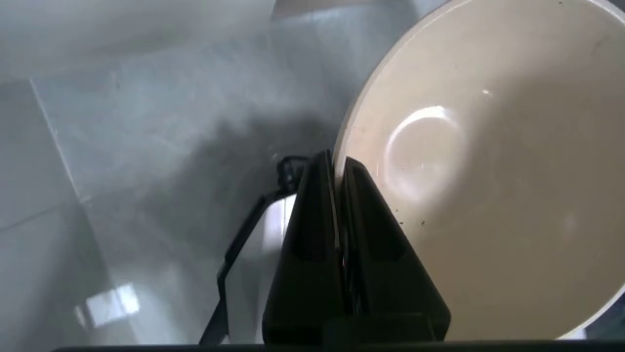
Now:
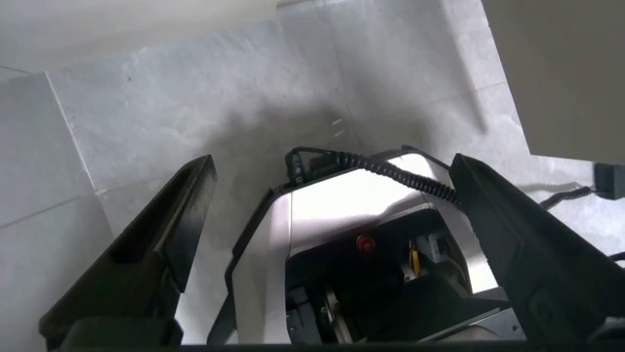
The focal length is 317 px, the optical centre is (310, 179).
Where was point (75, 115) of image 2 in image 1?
[60, 122]
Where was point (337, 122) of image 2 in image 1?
[323, 132]
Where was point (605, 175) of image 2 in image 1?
hidden
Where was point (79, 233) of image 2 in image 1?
[64, 241]
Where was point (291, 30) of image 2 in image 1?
[279, 44]
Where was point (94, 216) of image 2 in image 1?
[78, 224]
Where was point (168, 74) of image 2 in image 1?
[157, 83]
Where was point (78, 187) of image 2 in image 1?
[62, 194]
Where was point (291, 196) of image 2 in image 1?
[284, 202]
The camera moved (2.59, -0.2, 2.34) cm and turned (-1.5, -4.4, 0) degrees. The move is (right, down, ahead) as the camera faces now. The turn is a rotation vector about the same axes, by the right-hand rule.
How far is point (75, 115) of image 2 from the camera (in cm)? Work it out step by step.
Same point in image 1: (60, 122)
Lens distortion: small
Corrected for the turn = (60, 122) rotated by (1.5, 4.4, 0) degrees = (96, 117)
Parallax in x = 96 - 75 = 21 px
Pixels from centre = 96 - 310 = -214 px
Depth = (focal length · move right - pixels from centre · move ahead) / parallax = (317 · 2.59 - (-214) · 2.34) / 21 = (821.03 - (-500.76)) / 21 = 1321.79 / 21 = 62.9 cm
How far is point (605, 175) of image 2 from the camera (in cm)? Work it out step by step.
Same point in image 1: hidden, so can't triangulate
Depth ≈ 82.6 cm
